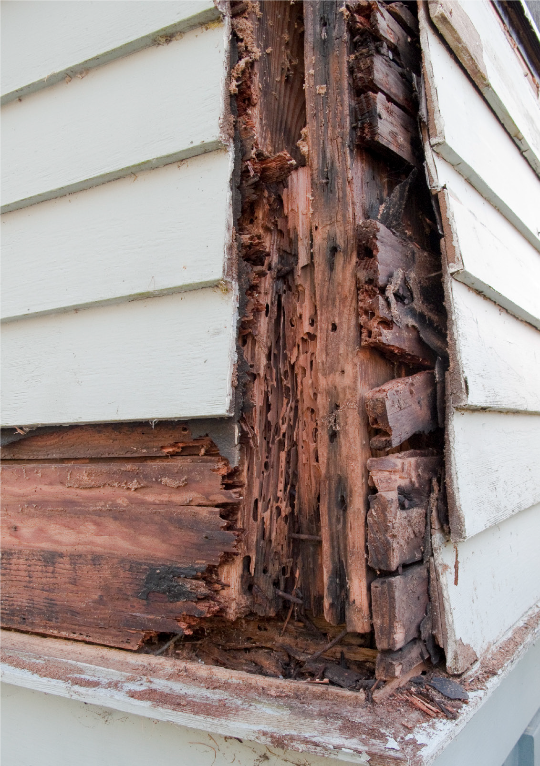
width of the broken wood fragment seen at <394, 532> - 5.8 centimetres
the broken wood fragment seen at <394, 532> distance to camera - 71.7 centimetres
